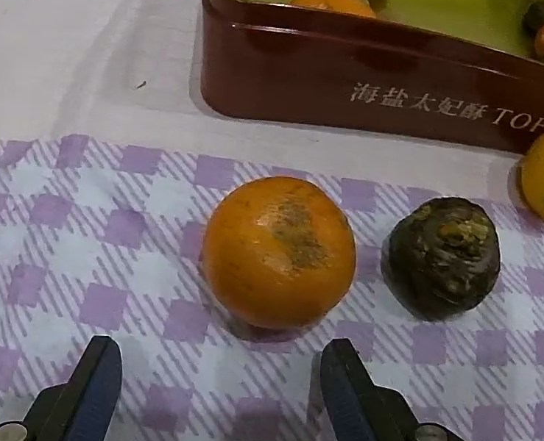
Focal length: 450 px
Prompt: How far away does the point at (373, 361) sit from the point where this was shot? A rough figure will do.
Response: 13 cm

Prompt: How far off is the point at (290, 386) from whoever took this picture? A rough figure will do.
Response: 12 cm

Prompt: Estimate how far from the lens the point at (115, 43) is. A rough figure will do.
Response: 18 cm

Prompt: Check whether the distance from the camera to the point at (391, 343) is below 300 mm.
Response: yes

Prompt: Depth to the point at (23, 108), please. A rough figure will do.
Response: 16 cm

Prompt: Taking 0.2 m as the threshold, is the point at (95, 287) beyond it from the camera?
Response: no

